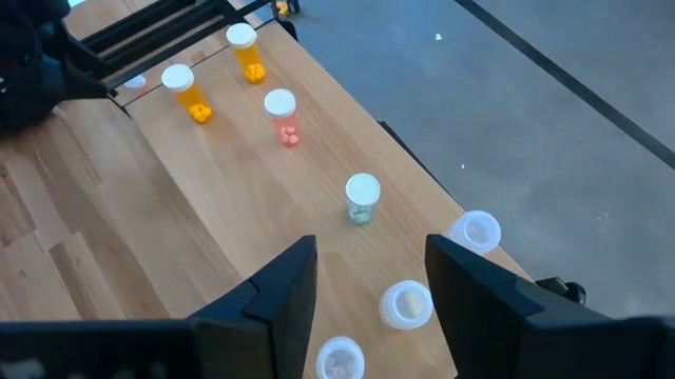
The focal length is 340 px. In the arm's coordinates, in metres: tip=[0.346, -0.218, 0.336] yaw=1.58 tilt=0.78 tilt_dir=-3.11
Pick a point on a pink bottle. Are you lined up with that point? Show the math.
Pink bottle: pixel (282, 116)
Going straight down, the gripper lands at: (362, 306)
Error right in the picture ≈ -0.067 m
Error up in the picture ≈ 0.149 m
Picture right, in the arm's axes = (cos(yaw), sin(yaw)) = (cos(1.58), sin(1.58)) = (-0.009, 1.000)
Picture up, in the arm's axes = (-sin(yaw), cos(yaw)) = (-1.000, -0.009)
Move = error right · picture right + error up · picture up = -0.067 · (-0.009, 1.000) + 0.149 · (-1.000, -0.009) = (-0.148, -0.068) m
Goal = tip + move = (0.346, -0.218) + (-0.148, -0.068) = (0.198, -0.286) m
Length of the move = √((-0.148)² + (-0.068)²) = 0.163 m
Lined up (within 0.02 m)? 0.163 ≥ 0.02, so no
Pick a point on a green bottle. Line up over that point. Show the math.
Green bottle: pixel (362, 198)
Going straight down, the gripper lands at: (362, 306)
Error right in the picture ≈ 0.000 m
Error up in the picture ≈ 0.072 m
Picture right, in the arm's axes = (cos(yaw), sin(yaw)) = (cos(1.58), sin(1.58)) = (-0.009, 1.000)
Picture up, in the arm's axes = (-sin(yaw), cos(yaw)) = (-1.000, -0.009)
Move = error right · picture right + error up · picture up = 0.000 · (-0.009, 1.000) + 0.072 · (-1.000, -0.009) = (-0.072, -0.001) m
Goal = tip + move = (0.346, -0.218) + (-0.072, -0.001) = (0.274, -0.219) m
Length of the move = √((-0.072)² + (-0.001)²) = 0.072 m
Lined up before the move (within 0.02 m)? 0.072 ≥ 0.02, so no
